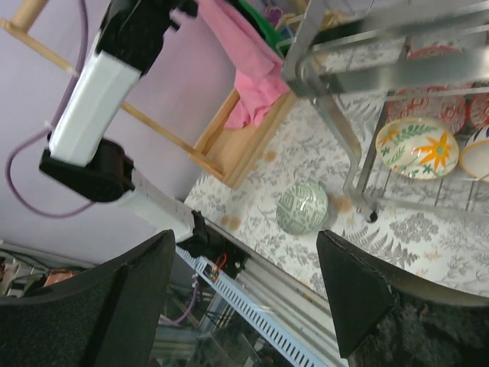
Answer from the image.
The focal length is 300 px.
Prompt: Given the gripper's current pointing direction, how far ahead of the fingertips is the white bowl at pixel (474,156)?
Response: about 21.5 centimetres

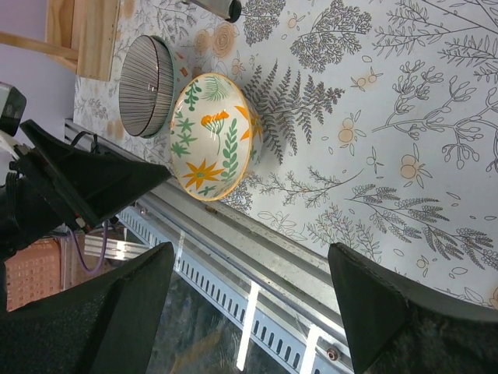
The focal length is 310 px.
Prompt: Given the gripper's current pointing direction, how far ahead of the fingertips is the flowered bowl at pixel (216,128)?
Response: about 19.4 centimetres

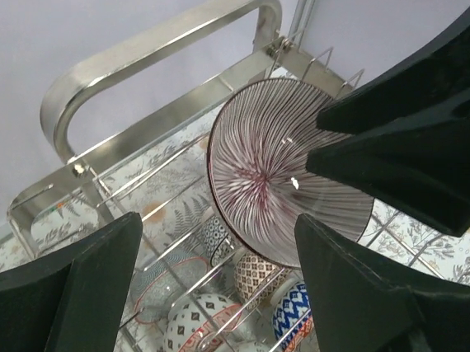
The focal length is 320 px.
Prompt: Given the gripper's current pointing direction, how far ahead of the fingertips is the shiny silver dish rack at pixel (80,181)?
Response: about 5.5 centimetres

